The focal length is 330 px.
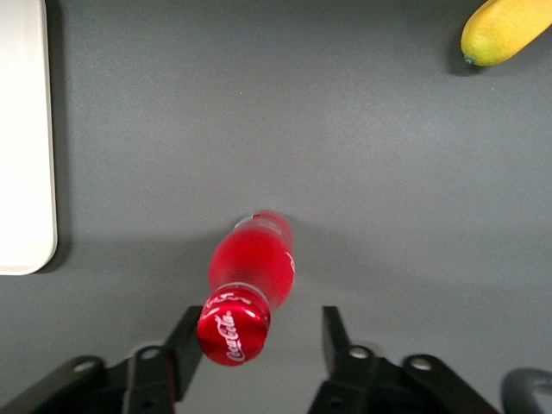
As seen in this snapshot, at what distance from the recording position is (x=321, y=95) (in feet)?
0.966

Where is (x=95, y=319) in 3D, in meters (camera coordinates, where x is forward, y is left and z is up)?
(0.315, 0.177, -0.108)

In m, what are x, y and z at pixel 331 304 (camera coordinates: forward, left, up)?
(0.315, -0.049, -0.092)

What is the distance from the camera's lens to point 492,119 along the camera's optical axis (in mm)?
298

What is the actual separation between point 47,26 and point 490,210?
0.430 metres

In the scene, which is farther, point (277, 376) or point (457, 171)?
point (277, 376)

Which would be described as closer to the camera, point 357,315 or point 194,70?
point 194,70

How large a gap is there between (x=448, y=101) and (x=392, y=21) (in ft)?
0.285

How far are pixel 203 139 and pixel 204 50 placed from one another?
0.077 metres

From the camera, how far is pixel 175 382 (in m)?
0.114

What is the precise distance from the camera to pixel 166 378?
102 mm

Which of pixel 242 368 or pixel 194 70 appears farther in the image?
pixel 242 368

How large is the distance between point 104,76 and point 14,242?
17.6 cm

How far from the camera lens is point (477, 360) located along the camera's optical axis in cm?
32.3

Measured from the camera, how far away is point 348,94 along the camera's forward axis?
0.294 meters

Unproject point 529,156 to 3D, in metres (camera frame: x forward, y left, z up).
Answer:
(0.302, -0.228, 0.047)

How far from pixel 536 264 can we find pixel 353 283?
0.175 meters

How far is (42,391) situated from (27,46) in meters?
0.316

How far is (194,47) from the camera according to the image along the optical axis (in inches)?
11.38

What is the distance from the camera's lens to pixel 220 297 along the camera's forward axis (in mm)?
128

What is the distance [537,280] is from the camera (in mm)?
315
